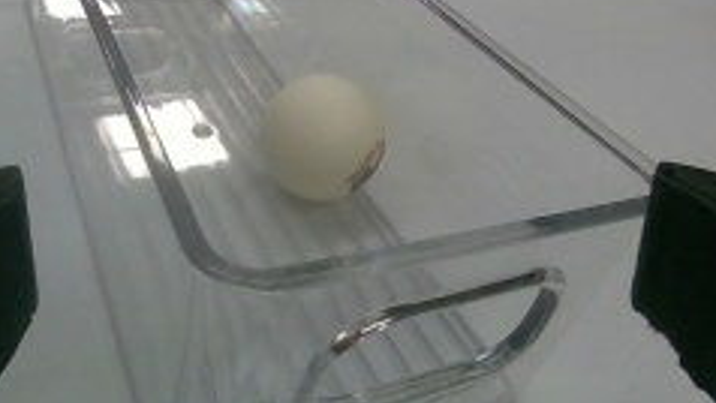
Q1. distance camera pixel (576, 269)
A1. around 13.5cm

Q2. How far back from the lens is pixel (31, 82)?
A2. around 23.7cm

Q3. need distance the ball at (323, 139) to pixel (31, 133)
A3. around 10.6cm

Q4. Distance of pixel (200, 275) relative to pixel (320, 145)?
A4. around 11.1cm

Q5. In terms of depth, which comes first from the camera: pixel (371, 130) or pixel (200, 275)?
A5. pixel (200, 275)

